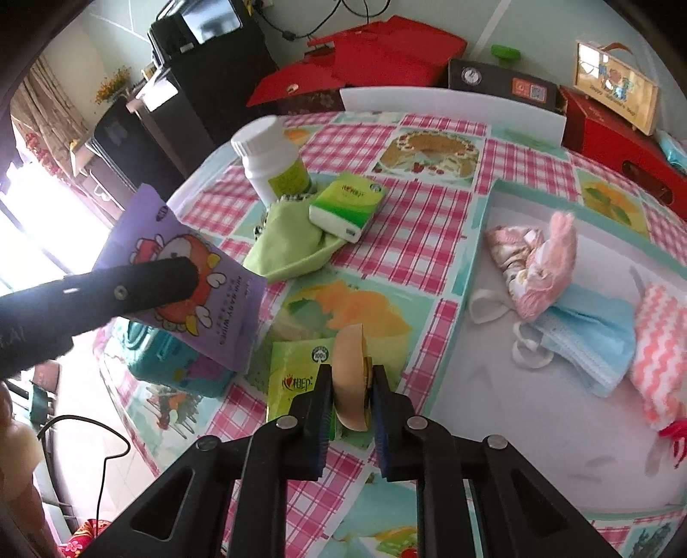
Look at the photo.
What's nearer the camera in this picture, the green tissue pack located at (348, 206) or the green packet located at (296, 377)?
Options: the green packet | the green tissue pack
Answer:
the green packet
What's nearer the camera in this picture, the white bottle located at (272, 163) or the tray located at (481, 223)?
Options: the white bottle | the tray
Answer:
the tray
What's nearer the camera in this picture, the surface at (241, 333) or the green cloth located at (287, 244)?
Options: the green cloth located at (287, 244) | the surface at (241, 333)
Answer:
the surface at (241, 333)
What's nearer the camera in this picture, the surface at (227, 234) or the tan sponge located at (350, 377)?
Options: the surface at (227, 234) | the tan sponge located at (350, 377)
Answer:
the tan sponge located at (350, 377)
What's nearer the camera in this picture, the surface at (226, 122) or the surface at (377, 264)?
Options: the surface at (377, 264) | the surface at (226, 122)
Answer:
the surface at (377, 264)
